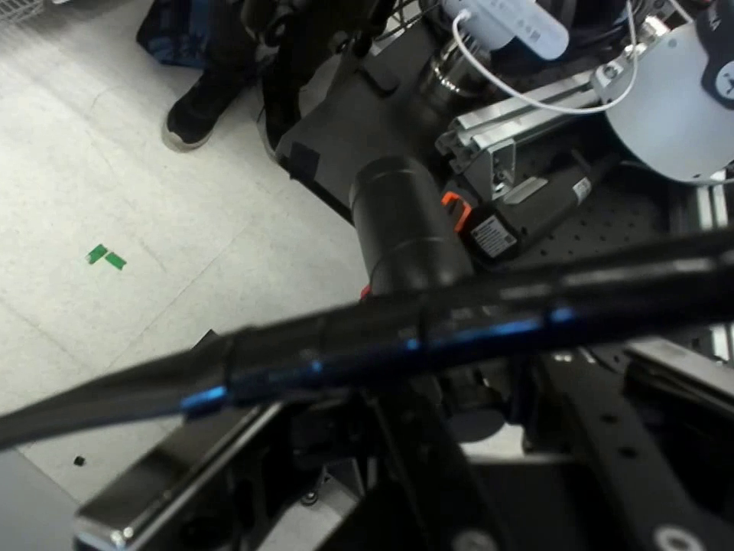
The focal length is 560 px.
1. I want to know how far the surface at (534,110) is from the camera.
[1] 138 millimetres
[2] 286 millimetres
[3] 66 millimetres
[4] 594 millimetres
4
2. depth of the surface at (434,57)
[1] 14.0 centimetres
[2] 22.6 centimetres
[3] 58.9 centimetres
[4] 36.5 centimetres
3
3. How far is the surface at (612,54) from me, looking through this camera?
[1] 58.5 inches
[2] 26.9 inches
2
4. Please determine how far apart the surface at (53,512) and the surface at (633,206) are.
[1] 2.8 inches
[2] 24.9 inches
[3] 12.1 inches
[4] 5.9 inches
2
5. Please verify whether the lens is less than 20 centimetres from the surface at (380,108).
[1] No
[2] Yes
1
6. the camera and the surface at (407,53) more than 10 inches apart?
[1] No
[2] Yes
2
